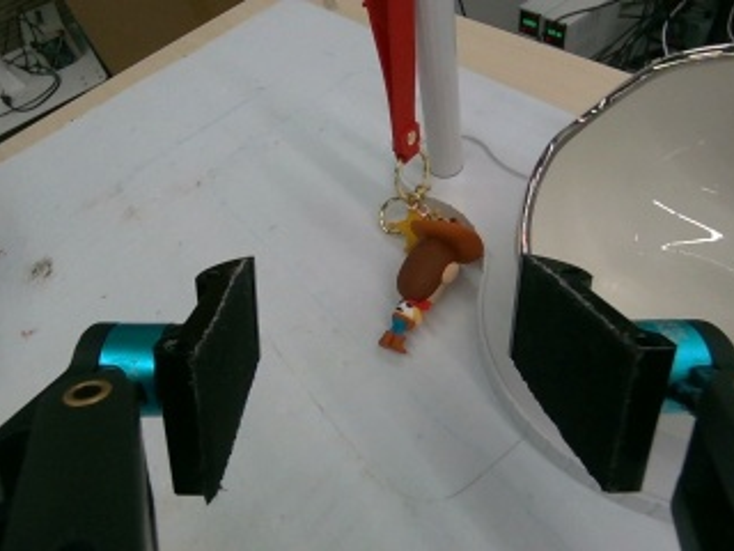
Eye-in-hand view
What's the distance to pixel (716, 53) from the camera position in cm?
18.0
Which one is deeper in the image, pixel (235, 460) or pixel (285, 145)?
pixel (285, 145)
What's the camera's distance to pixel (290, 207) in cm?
32.8
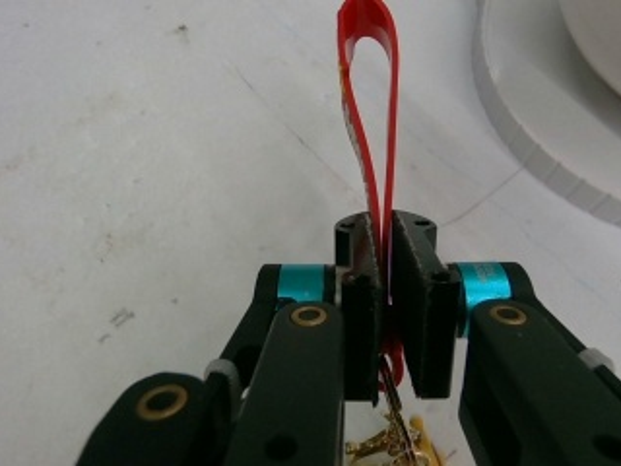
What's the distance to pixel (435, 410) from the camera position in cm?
13.4
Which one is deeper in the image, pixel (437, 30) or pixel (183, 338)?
pixel (437, 30)
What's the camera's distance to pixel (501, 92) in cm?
16.5
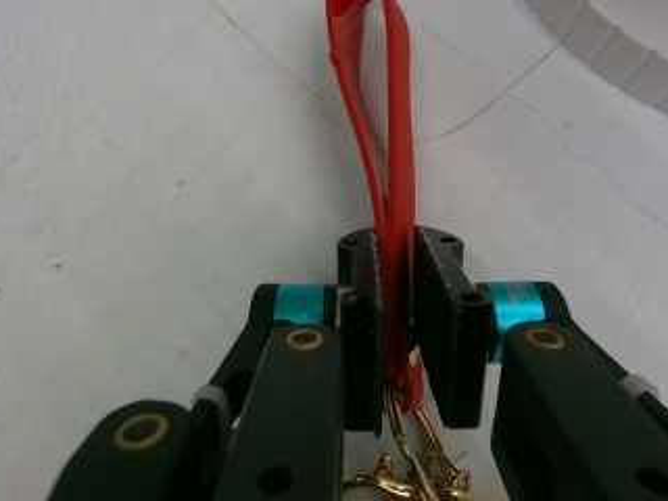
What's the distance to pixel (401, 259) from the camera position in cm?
9.3
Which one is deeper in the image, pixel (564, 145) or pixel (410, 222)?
pixel (564, 145)
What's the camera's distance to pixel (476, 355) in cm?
7.2
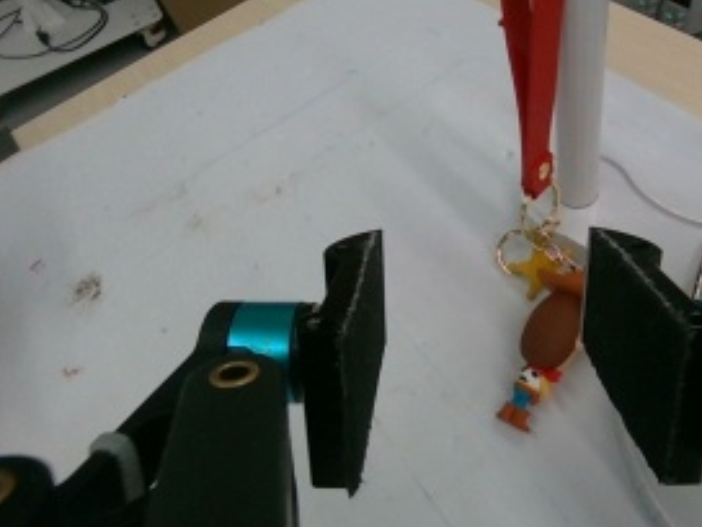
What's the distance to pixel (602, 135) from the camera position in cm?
30.2
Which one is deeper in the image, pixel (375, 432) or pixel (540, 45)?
pixel (375, 432)
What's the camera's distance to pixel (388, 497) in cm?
23.2
